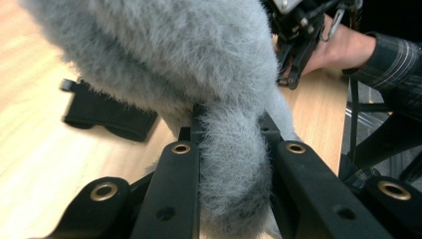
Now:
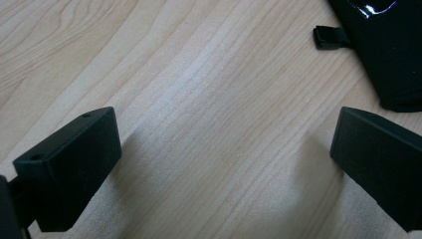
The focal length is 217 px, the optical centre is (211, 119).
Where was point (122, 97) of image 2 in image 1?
out of view
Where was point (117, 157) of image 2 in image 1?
out of view
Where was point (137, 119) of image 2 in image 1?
out of view
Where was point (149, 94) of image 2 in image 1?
out of view
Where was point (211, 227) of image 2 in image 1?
out of view
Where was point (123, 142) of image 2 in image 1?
out of view
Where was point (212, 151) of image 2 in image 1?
out of view
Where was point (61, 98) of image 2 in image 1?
out of view
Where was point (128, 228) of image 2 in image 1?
out of view
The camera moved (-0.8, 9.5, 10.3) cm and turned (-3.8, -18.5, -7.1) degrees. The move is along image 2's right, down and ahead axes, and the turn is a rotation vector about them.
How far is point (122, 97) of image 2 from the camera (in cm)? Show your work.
Same point in image 1: out of view, so can't triangulate
Depth ≈ 10.6 cm
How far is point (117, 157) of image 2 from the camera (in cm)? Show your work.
Same point in image 1: out of view, so can't triangulate
Depth ≈ 9.1 cm
